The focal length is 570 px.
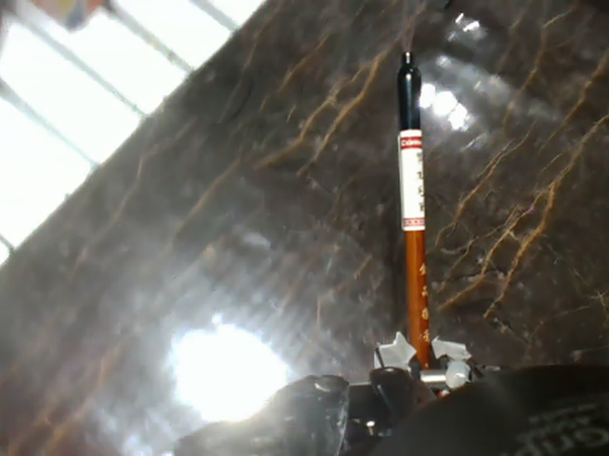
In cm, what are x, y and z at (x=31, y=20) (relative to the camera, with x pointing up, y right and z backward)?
(14.3, -18.9, -40.5)

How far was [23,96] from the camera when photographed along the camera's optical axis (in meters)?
0.389

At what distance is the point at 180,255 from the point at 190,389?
0.265ft

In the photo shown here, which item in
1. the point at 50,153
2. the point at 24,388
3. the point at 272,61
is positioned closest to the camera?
the point at 24,388

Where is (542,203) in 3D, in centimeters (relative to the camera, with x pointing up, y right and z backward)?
(1.6, 15.6, -37.4)

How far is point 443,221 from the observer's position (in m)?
0.368

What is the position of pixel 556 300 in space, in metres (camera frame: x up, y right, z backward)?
(-0.045, 0.157, -0.354)

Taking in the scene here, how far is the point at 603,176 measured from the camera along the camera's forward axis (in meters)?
0.381

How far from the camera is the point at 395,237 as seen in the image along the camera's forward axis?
14.33 inches

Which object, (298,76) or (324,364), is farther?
(298,76)

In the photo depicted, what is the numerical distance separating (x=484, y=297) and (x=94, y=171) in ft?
0.848

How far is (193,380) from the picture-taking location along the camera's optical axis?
33.4 cm

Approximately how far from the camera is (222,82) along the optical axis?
0.395 m

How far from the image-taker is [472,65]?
0.404 metres

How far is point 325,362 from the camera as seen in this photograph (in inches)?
13.33

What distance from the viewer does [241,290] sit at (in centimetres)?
35.1

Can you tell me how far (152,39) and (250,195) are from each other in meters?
0.135

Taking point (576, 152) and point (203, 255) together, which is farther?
point (576, 152)

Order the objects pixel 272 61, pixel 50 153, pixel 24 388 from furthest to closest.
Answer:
pixel 272 61, pixel 50 153, pixel 24 388

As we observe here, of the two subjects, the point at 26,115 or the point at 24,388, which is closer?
the point at 24,388

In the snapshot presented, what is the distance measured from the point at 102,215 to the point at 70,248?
2.7cm

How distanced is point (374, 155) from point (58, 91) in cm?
21.5

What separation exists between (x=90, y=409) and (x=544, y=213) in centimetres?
30.2
